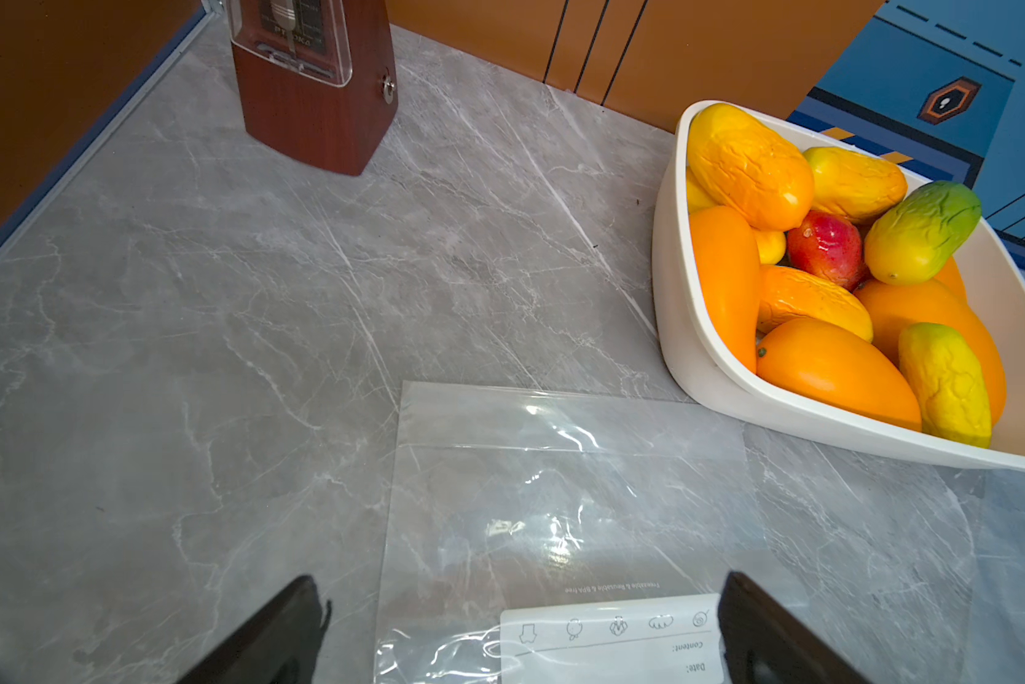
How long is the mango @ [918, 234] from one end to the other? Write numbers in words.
Ten centimetres.
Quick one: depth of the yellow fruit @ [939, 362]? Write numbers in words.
Thirty-one centimetres.
